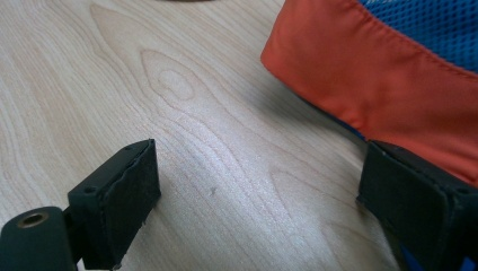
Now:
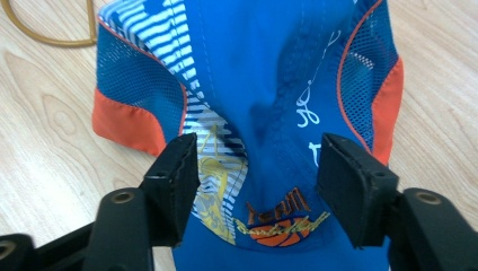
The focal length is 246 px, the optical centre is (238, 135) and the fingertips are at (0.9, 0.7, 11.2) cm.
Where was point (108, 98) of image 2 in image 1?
out of view
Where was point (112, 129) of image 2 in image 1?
[307, 59]
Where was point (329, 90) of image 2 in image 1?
out of view
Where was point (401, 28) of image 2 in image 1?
out of view
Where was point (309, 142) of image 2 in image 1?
out of view
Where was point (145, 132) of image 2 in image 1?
[355, 75]
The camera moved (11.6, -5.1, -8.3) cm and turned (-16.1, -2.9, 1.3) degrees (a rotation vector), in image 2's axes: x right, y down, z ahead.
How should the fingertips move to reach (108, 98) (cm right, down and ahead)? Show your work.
In image 1: out of view, so can't triangulate
Depth ≈ 14.7 cm
Right of the camera = (x - centre x) * depth / focal length = (108 - 238) * 14.7 / 246 = -7.8 cm
Down from the camera = (y - centre y) * depth / focal length = (98 - 135) * 14.7 / 246 = -2.2 cm
Offset = (right, down, depth) - fingertips = (-7.8, -2.2, 14.7) - (0.9, 0.7, 11.2) = (-8.7, -2.9, 3.5) cm
Between the fingers? no
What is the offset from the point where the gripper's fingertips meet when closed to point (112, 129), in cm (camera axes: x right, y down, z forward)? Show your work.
In image 1: (307, 59)
Lens distortion: small
Corrected for the turn = (307, 59) rotated by (16.1, 2.9, -1.3) degrees = (329, -31)
Parallax in x = 329 - 112 = 217 px
Pixels from centre = 329 - 238 = 91 px
Depth = (focal length * move right - pixels from centre * move ahead) / parallax = (246 * 11.6 - 91 * (-8.3)) / 217 = (2853.6 - (-755.3)) / 217 = 3608.9 / 217 = 16.6 cm
Right of the camera = (x - centre x) * depth / focal length = (112 - 238) * 16.6 / 246 = -8.5 cm
Down from the camera = (y - centre y) * depth / focal length = (129 - 135) * 16.6 / 246 = -0.4 cm
Offset = (right, down, depth) - fingertips = (-8.5, -0.4, 16.6) - (0.9, 0.7, 11.2) = (-9.4, -1.1, 5.4) cm
Between the fingers? no
